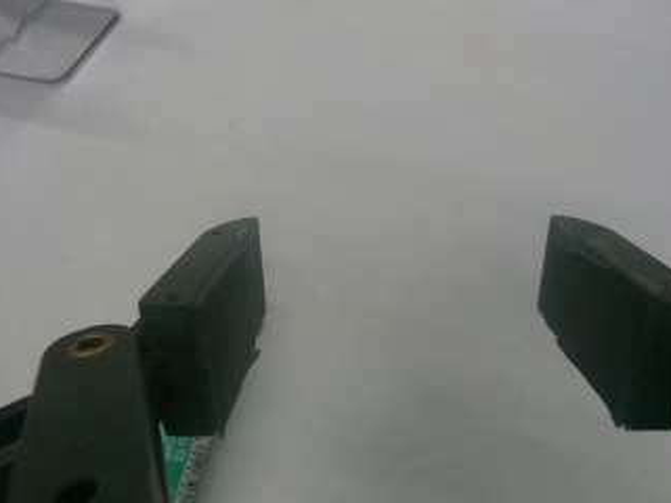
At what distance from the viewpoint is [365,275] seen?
160 mm

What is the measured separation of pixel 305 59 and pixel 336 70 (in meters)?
0.02

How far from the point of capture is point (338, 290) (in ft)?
0.52

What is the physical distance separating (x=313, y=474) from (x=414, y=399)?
3.6 cm

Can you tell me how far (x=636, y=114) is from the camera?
19.1cm

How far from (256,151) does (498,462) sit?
0.472 feet

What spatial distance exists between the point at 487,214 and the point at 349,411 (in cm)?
8.8

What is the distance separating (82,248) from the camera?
6.78 inches

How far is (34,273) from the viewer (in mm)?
168

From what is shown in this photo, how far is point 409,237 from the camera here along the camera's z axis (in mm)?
167

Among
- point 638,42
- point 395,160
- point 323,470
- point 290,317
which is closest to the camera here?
point 323,470

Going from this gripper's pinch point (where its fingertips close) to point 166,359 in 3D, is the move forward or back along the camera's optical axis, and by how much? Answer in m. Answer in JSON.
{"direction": "back", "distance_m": 0.037}

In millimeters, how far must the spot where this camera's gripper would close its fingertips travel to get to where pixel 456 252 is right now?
58

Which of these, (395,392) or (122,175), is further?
(122,175)

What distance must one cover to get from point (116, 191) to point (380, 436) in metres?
0.14

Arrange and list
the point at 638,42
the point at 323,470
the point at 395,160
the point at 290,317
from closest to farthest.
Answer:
the point at 323,470 < the point at 290,317 < the point at 395,160 < the point at 638,42

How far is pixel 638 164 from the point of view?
0.18 metres

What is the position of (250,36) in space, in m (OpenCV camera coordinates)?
(-0.042, -0.107, 0.230)

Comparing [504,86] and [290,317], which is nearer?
[290,317]

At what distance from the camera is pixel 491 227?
0.546 feet

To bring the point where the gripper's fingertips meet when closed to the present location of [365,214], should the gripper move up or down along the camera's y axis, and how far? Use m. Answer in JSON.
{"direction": "up", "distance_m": 0.020}

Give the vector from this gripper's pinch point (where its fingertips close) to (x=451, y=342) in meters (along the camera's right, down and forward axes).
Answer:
(0.020, 0.023, 0.035)

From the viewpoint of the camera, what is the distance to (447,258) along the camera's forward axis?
161 millimetres

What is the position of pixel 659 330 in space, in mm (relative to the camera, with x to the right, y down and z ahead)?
(50, 12, 66)

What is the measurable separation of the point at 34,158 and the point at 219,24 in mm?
109

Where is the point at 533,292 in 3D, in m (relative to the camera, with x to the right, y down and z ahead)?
(0.069, 0.014, 0.153)
